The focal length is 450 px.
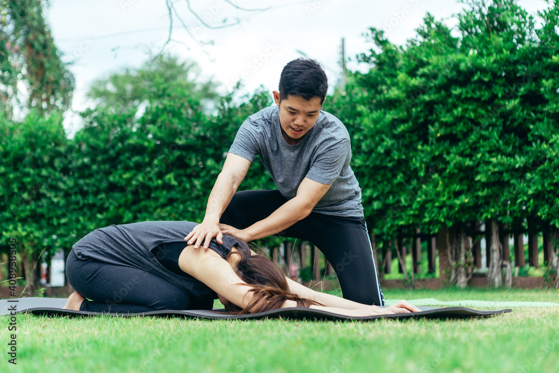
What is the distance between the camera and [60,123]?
17.1 ft

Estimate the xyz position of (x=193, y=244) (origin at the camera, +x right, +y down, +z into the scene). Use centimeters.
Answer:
(-46, 31, 241)

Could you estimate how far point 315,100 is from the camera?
265cm

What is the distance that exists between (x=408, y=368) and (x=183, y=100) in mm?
4644

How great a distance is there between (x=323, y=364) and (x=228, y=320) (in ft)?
3.41

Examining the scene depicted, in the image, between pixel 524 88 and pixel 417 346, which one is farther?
pixel 524 88

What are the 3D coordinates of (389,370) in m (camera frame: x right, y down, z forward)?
(0.27, 0.46, 1.11)

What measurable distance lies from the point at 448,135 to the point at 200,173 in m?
2.73

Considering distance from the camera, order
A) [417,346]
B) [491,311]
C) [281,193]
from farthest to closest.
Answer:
[281,193] → [491,311] → [417,346]

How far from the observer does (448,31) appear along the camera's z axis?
5098 mm

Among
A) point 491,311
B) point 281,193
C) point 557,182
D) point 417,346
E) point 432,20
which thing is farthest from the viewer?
point 432,20

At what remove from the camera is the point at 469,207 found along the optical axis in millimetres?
4668

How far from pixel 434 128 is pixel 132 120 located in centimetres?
339

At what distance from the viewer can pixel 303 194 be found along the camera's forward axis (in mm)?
2848

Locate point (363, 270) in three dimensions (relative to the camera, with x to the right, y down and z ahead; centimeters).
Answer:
(57, 57, 306)

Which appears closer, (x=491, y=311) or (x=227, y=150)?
(x=491, y=311)

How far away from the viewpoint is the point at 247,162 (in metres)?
3.09

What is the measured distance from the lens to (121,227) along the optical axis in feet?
9.05

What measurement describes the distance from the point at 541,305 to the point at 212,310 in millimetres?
2159

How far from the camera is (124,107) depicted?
67.4 ft

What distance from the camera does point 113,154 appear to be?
5109mm

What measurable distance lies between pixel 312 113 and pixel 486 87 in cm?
259
